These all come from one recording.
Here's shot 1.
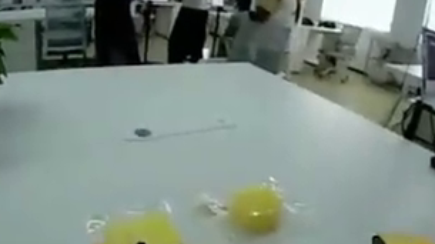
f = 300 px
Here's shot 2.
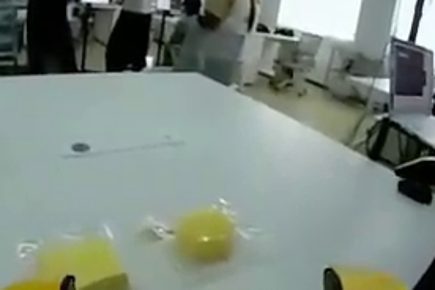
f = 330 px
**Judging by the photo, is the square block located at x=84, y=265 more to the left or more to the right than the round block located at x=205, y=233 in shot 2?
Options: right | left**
left

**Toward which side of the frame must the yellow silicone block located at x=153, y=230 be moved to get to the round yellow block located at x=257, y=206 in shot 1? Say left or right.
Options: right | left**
right

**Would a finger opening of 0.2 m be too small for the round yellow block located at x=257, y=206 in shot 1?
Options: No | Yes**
No

